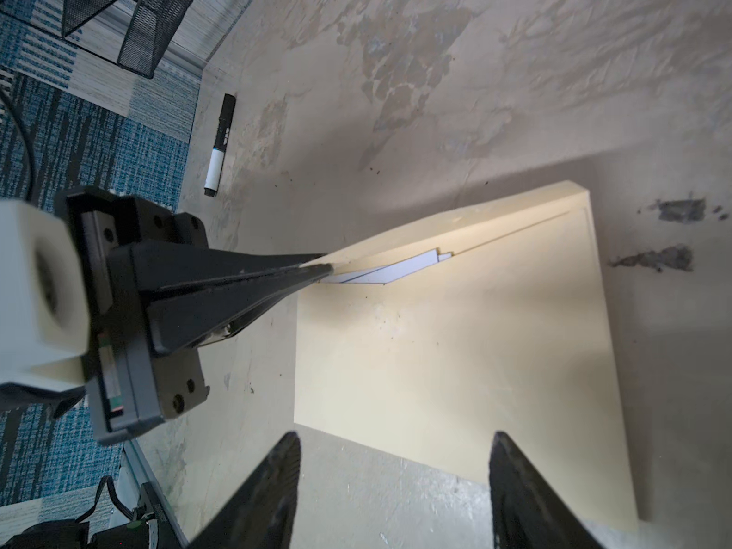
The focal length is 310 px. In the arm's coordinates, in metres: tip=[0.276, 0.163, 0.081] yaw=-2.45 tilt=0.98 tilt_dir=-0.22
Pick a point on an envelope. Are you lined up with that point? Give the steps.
Envelope: at (461, 360)
Going straight down, the gripper lands at: (497, 422)
Gap right in the picture ≈ -0.017 m
Gap up in the picture ≈ 0.025 m
Picture right, in the arm's axes = (cos(yaw), sin(yaw)) = (cos(-2.45), sin(-2.45)) = (-0.770, -0.638)
Picture up, in the arm's axes = (-sin(yaw), cos(yaw)) = (0.638, -0.770)
Move = gap right × picture right + gap up × picture up = -0.017 × (-0.770, -0.638) + 0.025 × (0.638, -0.770) = (0.029, -0.008) m
Goal = tip + move = (0.276, 0.163) + (0.029, -0.008) = (0.305, 0.155) m
Length of the move = √(0.029² + (-0.008)²) = 0.030 m
Lined up (within 0.02 m)? 0.030 ≥ 0.02, so no
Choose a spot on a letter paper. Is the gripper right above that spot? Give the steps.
Letter paper: at (389, 272)
Going straight down, the gripper lands at: (497, 422)
Gap right in the picture ≈ -0.060 m
Gap up in the picture ≈ 0.076 m
Picture right, in the arm's axes = (cos(yaw), sin(yaw)) = (cos(-2.45), sin(-2.45)) = (-0.770, -0.638)
Picture up, in the arm's axes = (-sin(yaw), cos(yaw)) = (0.638, -0.770)
Move = gap right × picture right + gap up × picture up = -0.060 × (-0.770, -0.638) + 0.076 × (0.638, -0.770) = (0.095, -0.020) m
Goal = tip + move = (0.276, 0.163) + (0.095, -0.020) = (0.371, 0.143) m
Length of the move = √(0.095² + (-0.020)²) = 0.097 m
Lined up (within 0.02 m)? 0.097 ≥ 0.02, so no
